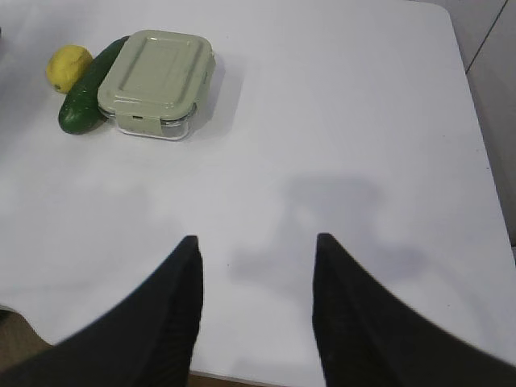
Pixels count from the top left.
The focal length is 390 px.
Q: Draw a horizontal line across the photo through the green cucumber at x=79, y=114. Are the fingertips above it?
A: No.
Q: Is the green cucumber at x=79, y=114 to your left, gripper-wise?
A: yes
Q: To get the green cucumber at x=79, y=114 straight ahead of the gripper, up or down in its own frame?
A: You'd move down.
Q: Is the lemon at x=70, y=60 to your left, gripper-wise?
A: yes
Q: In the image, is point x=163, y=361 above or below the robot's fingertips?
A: Point x=163, y=361 appears below the robot's fingertips in the image.
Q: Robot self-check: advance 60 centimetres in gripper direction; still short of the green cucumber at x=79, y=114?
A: no
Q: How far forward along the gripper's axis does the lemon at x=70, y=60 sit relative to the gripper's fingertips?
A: 38.8 centimetres in the pointing direction.
